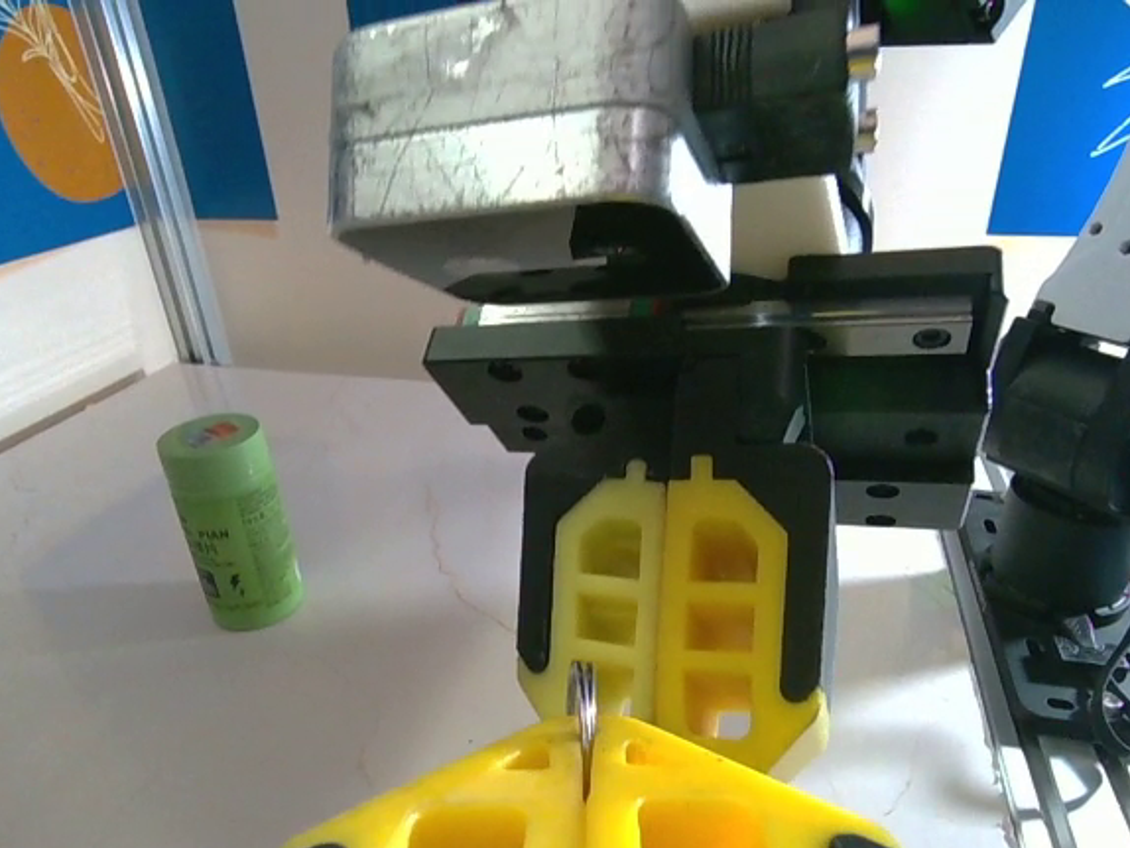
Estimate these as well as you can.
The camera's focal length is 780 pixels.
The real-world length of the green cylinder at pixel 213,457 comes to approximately 0.113 meters.
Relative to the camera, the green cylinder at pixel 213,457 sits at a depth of 0.366 meters.
